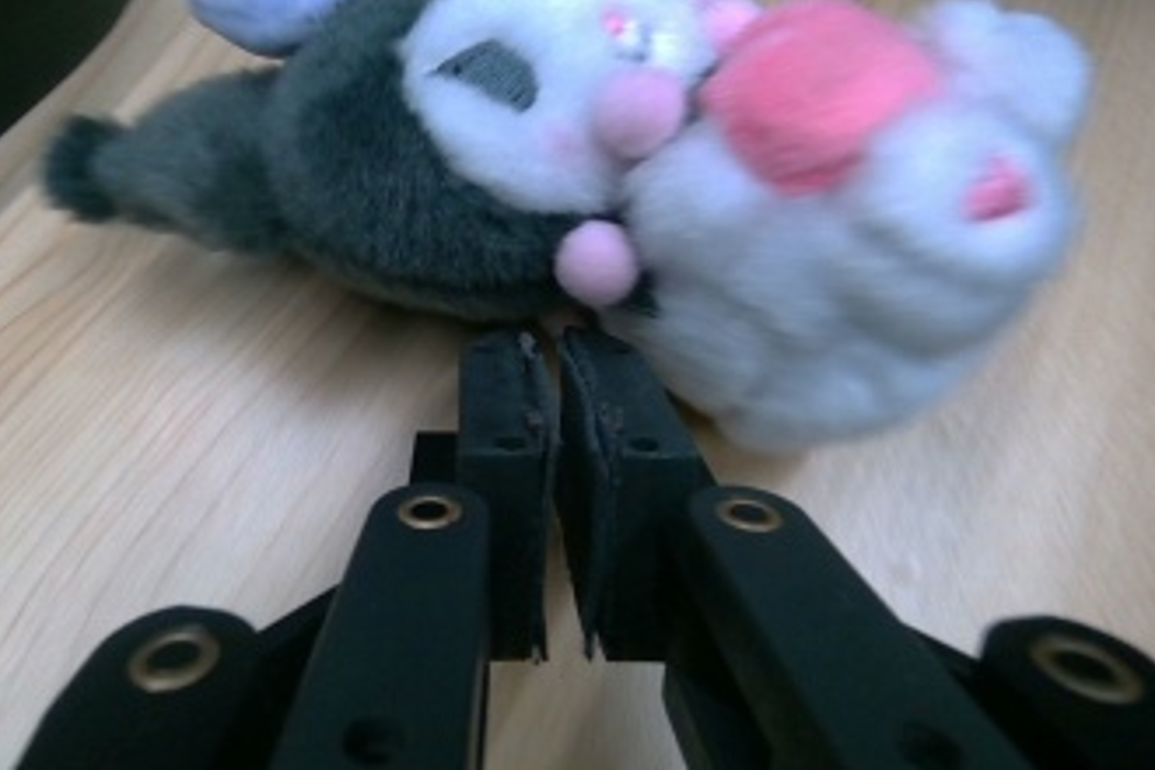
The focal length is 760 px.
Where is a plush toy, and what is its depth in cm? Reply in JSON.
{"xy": [852, 215], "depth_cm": 8.4}
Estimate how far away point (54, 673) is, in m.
0.11
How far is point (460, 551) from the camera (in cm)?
6.4
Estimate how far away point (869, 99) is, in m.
0.08
